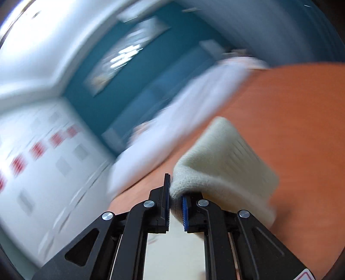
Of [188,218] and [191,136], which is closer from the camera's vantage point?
[188,218]

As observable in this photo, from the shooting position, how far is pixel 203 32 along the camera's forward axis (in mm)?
1259

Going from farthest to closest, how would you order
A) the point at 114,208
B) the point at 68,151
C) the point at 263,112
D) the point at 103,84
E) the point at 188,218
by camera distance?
the point at 103,84, the point at 68,151, the point at 114,208, the point at 263,112, the point at 188,218

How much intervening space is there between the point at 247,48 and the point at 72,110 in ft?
8.575

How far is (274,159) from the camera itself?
11.21 inches

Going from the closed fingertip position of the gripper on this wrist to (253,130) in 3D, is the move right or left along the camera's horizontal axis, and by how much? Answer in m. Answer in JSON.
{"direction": "right", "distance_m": 0.327}

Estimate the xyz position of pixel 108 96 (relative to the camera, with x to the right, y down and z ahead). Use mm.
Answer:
(-891, -671, 1612)

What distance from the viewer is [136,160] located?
3.263ft

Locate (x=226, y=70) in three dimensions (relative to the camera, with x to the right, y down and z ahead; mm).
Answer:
(474, -657, 978)

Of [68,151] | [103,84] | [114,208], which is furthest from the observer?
[103,84]

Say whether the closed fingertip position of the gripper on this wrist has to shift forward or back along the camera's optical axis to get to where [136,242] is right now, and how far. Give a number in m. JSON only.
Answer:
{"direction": "back", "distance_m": 0.083}

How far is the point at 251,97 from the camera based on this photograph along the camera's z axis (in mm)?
759

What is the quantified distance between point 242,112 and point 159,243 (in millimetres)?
748

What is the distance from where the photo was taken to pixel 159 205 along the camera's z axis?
0.079 meters

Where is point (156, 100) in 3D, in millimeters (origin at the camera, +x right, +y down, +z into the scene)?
(-204, -558, 1619)

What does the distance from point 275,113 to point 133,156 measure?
3.296 ft

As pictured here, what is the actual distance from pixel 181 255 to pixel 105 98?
1.911 meters

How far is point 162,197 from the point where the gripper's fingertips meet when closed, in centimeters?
4.3

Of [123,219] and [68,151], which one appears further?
[68,151]

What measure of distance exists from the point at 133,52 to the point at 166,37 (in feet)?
1.562

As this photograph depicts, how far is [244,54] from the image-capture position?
3.966 feet

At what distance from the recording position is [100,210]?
1.261 meters

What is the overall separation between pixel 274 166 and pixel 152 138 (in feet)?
2.910

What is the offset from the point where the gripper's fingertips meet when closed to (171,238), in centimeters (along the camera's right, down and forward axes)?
(-0.5, 21.3, 16.1)

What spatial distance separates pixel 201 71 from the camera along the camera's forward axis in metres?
1.429

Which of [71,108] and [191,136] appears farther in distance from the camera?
[71,108]

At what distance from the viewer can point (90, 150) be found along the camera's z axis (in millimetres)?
1592
